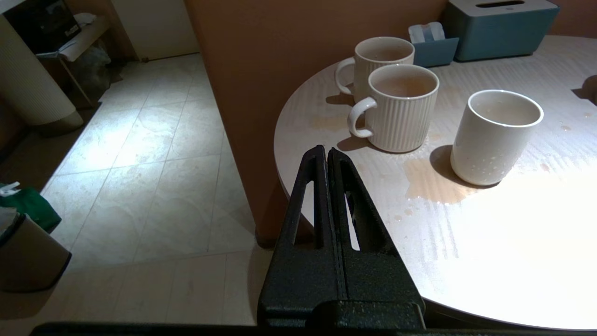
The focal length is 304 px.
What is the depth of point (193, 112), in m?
1.76
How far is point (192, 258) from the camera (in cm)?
113.1
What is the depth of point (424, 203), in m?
0.38
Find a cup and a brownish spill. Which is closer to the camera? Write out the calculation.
Cup: at (494, 135), depth: about 33.5 cm
Brownish spill: at (427, 184), depth: about 40.2 cm
Comparison: 33.5 < 40.2
Closer to the camera: cup
